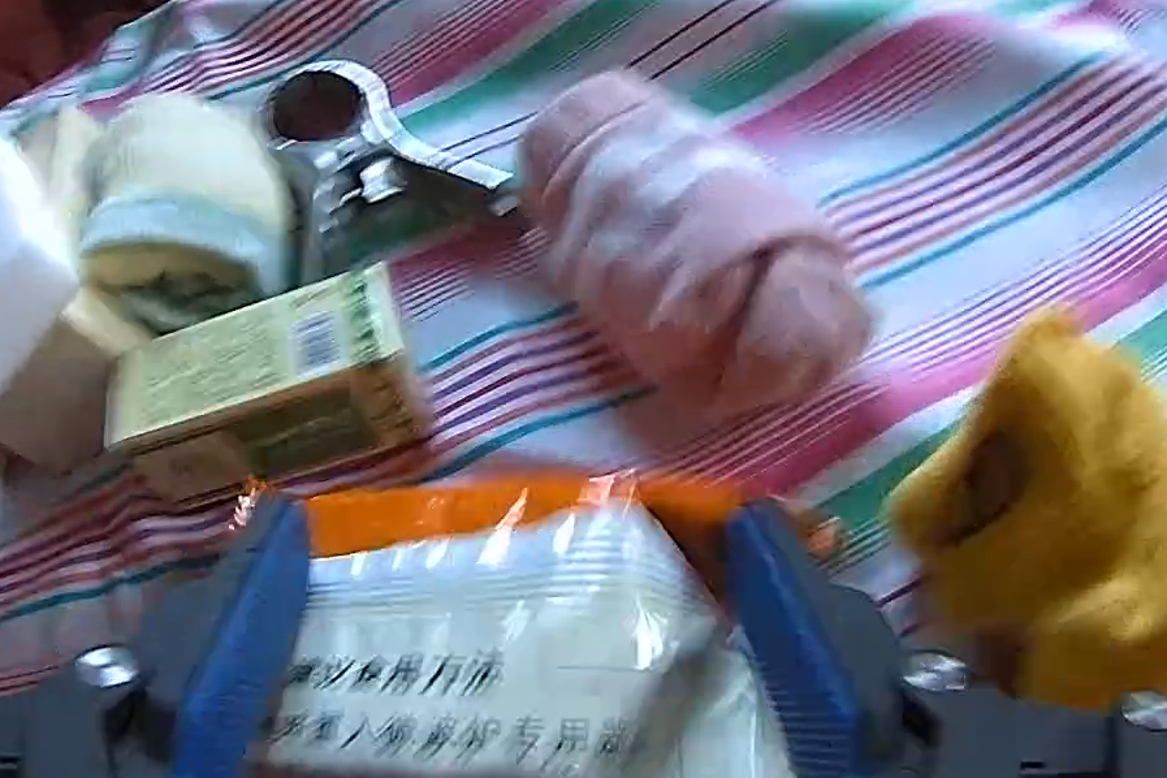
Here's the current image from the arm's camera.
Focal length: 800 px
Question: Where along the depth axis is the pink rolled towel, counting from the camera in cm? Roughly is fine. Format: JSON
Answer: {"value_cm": 16}

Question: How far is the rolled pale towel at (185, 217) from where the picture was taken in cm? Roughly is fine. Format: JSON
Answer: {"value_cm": 19}

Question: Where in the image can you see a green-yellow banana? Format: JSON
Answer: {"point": null}

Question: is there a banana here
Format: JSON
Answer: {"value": false}

